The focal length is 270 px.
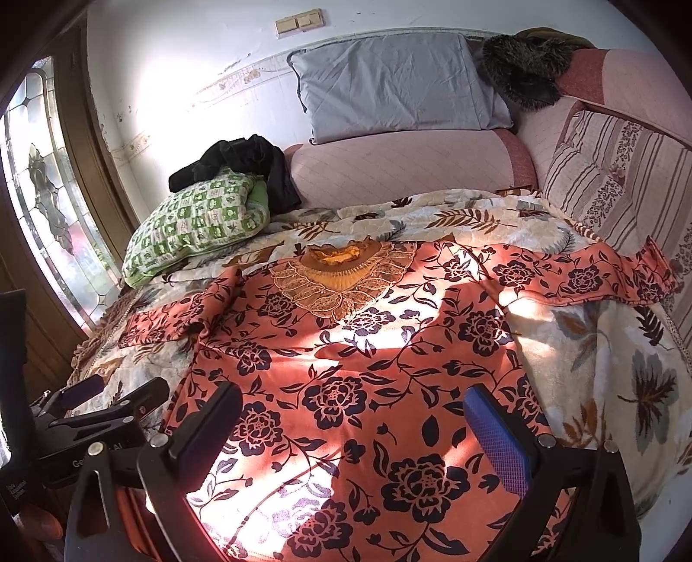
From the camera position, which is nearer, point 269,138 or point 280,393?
point 280,393

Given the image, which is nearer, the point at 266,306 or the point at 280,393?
the point at 280,393

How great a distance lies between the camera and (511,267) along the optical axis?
1.288 ft

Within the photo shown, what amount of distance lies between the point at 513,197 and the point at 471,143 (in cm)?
19.0

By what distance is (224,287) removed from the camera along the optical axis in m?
0.454

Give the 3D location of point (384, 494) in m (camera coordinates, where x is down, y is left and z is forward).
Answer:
(0.176, -0.031, 0.198)

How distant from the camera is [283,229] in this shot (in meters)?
0.687

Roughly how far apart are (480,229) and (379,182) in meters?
0.296

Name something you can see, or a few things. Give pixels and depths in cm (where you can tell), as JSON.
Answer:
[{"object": "glass door", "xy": [39, 207]}, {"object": "grey pillow", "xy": [398, 82], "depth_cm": 57.0}]

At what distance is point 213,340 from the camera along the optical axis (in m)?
0.390

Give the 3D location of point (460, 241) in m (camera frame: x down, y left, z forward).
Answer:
(-0.123, -0.218, 0.487)

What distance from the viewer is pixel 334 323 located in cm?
39.0

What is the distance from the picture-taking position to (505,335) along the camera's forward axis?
0.968ft

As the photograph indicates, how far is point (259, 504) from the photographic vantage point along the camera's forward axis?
0.205 metres

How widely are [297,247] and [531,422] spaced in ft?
1.763

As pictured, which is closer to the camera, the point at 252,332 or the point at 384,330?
the point at 384,330

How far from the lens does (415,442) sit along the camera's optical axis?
0.760ft

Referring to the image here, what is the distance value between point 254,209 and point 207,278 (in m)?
0.213
